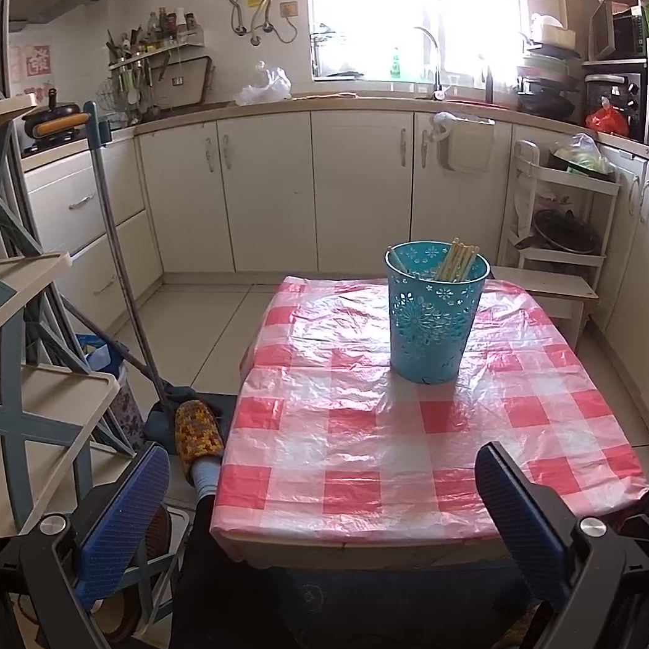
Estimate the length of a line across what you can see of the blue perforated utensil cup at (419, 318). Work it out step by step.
True size: about 19.4 cm
Opposite edges: (402, 376), (443, 242)
Size in the image = sqrt((443 - 402)^2 + (376 - 242)^2) = 140 px
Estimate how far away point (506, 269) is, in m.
1.162
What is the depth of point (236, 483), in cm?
36.8
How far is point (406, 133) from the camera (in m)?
1.196
